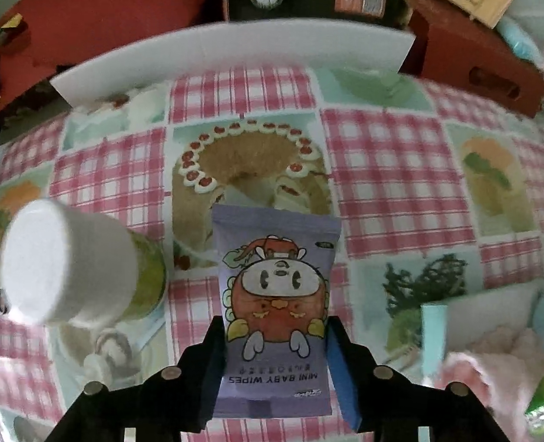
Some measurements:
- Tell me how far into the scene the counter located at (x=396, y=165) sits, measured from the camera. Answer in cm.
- The counter located at (x=396, y=165) sits about 19.1 cm away.
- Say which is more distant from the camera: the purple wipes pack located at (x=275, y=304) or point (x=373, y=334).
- Point (x=373, y=334).
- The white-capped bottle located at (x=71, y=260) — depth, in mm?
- It's 71 mm away.
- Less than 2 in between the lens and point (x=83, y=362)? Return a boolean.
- False
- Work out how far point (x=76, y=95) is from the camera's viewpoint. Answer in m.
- 0.224 m.
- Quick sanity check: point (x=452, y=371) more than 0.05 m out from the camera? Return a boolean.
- True
